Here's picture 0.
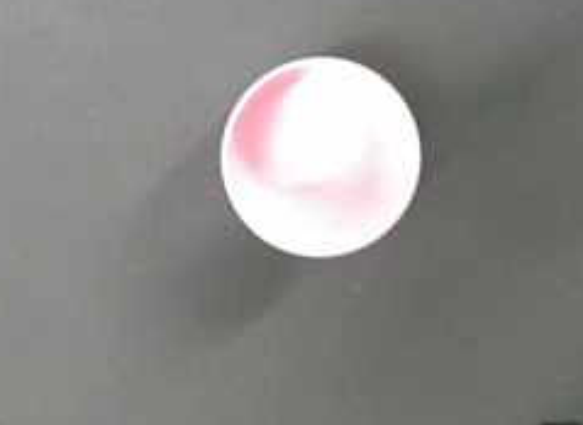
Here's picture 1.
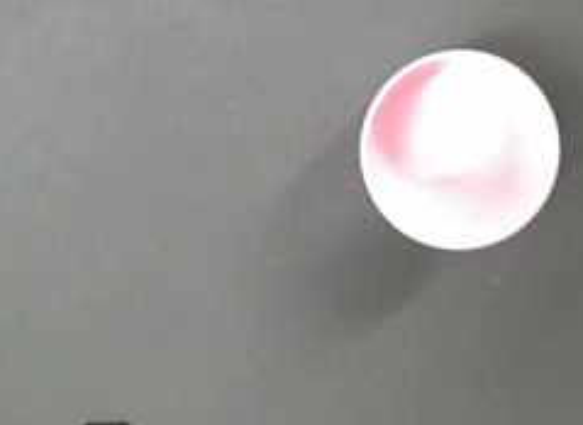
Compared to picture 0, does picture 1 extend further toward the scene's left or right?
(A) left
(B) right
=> A
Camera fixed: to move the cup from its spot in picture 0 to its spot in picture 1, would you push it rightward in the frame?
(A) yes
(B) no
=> A
